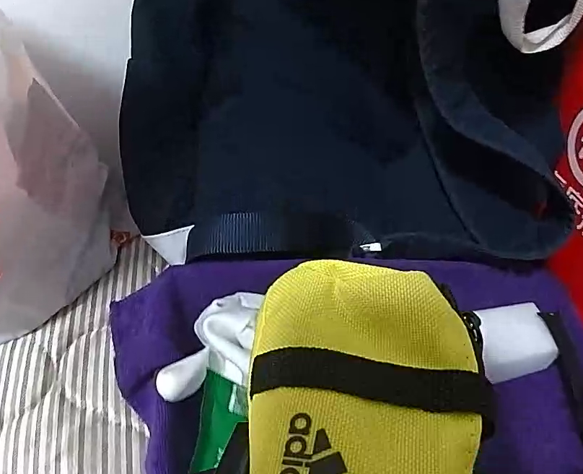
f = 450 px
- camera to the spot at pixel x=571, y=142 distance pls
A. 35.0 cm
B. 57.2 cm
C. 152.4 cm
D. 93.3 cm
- A
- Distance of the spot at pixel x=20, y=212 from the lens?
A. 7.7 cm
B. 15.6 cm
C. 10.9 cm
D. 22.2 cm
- D
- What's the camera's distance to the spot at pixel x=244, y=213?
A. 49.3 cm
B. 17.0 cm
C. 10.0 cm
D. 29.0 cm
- D
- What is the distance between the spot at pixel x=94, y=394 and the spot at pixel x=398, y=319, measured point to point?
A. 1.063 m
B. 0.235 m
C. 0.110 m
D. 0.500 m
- B
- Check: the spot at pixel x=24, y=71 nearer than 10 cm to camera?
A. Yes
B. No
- B
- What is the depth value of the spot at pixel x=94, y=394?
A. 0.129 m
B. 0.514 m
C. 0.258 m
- C
